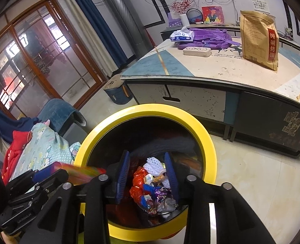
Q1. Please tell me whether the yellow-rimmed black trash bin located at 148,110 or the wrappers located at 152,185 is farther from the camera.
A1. The wrappers.

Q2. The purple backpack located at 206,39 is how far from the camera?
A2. 57.4 cm.

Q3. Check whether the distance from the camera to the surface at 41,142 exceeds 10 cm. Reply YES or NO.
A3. YES.

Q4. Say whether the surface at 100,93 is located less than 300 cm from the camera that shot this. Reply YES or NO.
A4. YES.

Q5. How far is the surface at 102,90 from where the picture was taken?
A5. 185.1 cm.

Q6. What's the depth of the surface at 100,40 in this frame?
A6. 148.9 cm.

